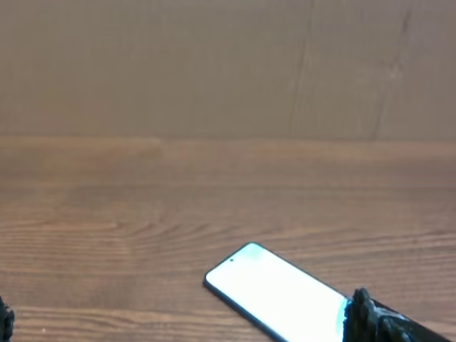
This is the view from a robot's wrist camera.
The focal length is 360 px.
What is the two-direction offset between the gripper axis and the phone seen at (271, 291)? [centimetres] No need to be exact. 8 right / 15 down
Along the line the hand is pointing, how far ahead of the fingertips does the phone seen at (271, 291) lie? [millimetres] 168
